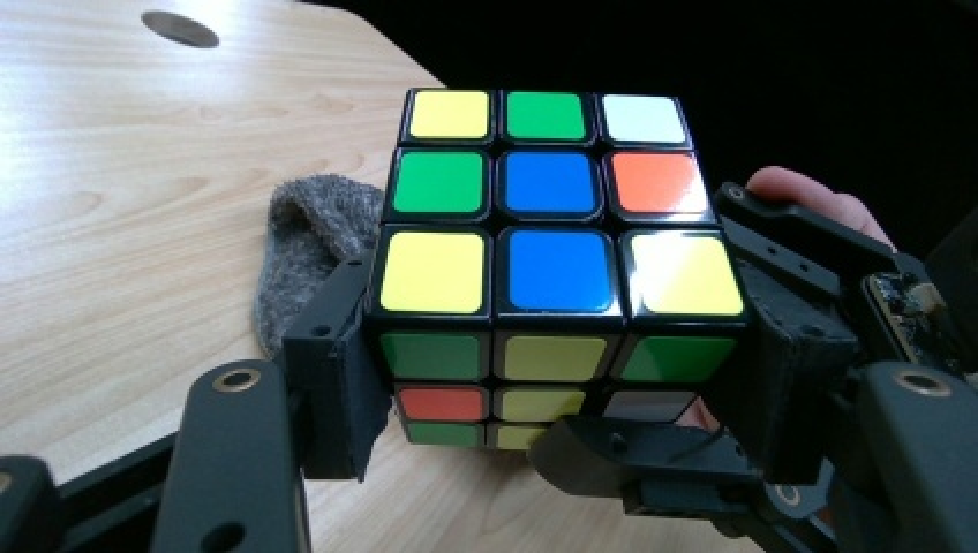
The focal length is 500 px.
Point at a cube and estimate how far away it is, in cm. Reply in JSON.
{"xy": [552, 183], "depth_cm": 9.1}
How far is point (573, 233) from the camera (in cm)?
8.5
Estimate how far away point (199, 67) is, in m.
0.34
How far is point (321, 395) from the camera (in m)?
0.07
